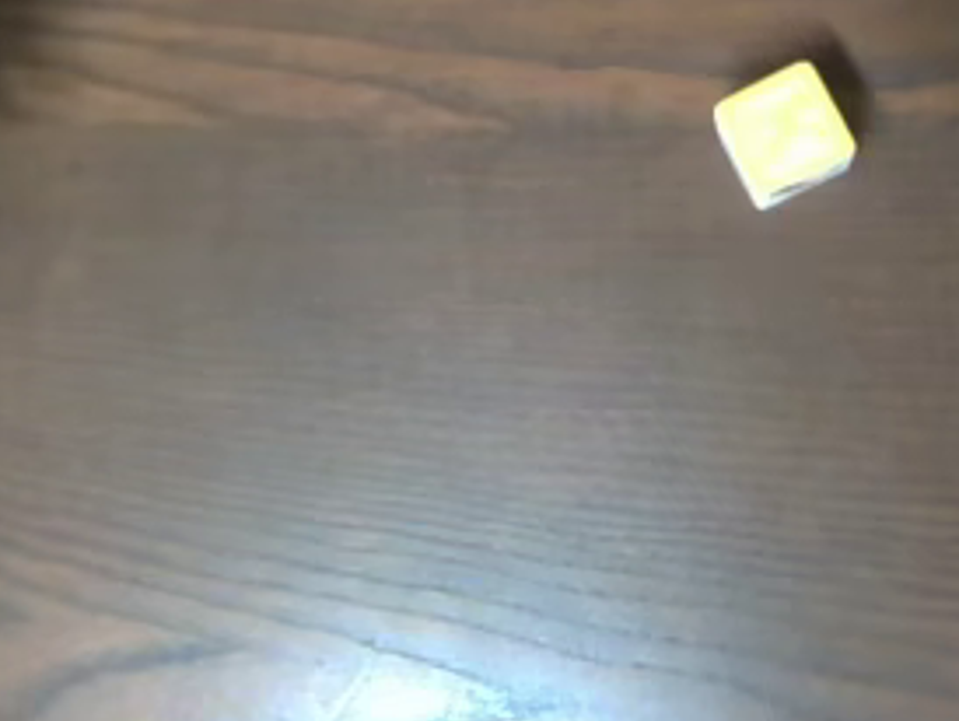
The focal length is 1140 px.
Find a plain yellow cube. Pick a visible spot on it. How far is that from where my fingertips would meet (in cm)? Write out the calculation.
Where the fingertips would meet: pixel (413, 666), depth ≈ 9.5 cm
Plain yellow cube: pixel (789, 138), depth ≈ 32.2 cm
Ahead = object depth − fingertip depth = 32.2 − 9.5 = 22.7 cm
Right of the fingertips ≈ 10.6 cm
Down from the fingertips ≈ -6.6 cm
Straight-line distance = √(ahead² + right² + down²) = √(22.7² + 10.6² + (-6.6)²) = 25.9 cm
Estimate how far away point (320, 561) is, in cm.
37.7
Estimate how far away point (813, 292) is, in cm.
34.5
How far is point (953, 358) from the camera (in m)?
0.331
